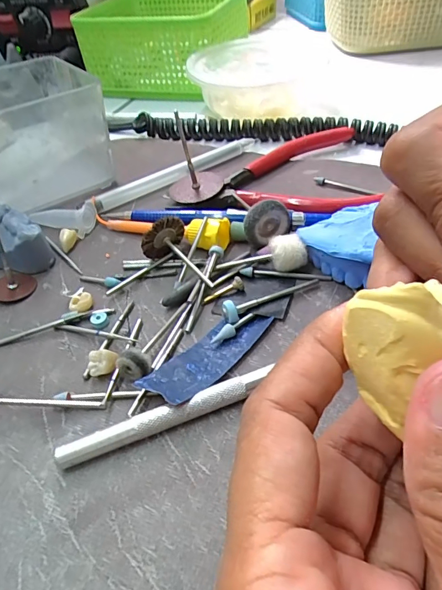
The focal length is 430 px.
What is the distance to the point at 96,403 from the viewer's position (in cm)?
16.0

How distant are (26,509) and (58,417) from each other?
32 mm

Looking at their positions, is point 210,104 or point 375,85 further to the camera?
point 375,85

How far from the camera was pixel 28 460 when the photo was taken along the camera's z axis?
149 millimetres

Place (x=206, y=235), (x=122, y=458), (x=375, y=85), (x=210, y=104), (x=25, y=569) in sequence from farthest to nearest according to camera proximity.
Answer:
(x=375, y=85) → (x=210, y=104) → (x=206, y=235) → (x=122, y=458) → (x=25, y=569)

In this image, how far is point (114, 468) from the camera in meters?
0.14

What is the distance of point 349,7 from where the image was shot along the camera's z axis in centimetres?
38.8

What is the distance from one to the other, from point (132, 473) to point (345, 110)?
0.47m

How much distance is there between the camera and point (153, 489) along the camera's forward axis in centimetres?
13.8

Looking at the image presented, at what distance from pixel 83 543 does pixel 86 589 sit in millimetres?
12

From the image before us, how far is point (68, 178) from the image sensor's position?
28.1 centimetres

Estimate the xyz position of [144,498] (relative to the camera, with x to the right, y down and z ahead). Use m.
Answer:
(-0.024, 0.064, 0.136)

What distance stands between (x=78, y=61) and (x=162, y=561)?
405 millimetres

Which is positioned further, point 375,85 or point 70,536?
point 375,85

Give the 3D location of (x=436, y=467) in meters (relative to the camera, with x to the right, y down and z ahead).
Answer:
(0.037, 0.029, 0.073)

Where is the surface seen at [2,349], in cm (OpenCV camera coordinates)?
(-9.4, 2.3, 18.5)

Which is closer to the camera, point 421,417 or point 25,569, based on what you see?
point 421,417

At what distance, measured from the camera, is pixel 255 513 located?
0.270 feet

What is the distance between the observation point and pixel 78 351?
0.18m

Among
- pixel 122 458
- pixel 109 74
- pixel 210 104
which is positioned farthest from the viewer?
pixel 109 74

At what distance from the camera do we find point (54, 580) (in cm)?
12.3

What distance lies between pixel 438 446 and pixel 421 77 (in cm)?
43.0

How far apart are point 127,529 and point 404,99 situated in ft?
1.53
